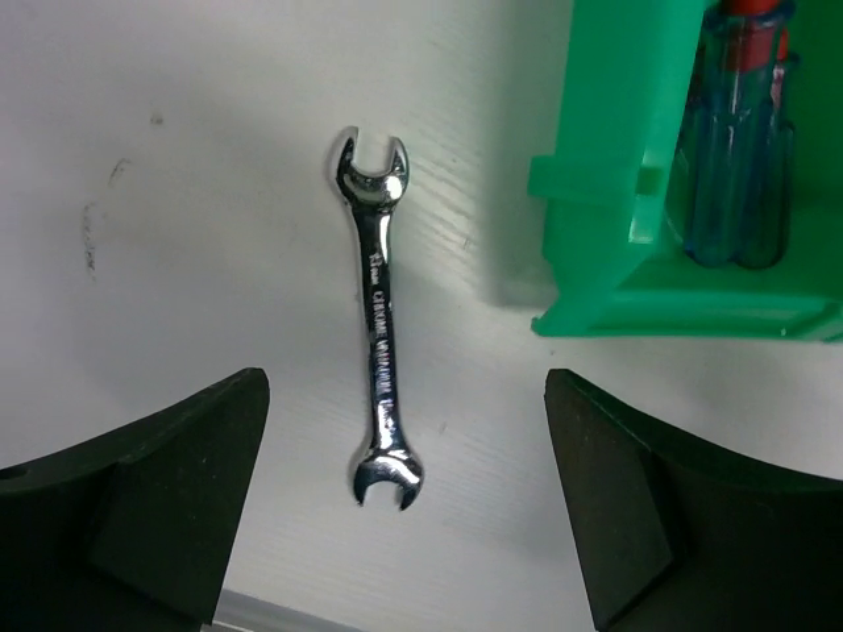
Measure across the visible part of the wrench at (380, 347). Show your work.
Physical size: about 13.0 cm
Endpoints: (372, 174), (387, 481)
Apparent size = sqrt((387 - 372)^2 + (481 - 174)^2) = 307 px
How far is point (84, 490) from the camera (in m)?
0.070
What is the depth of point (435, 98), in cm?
19.0
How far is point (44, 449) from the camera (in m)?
0.201
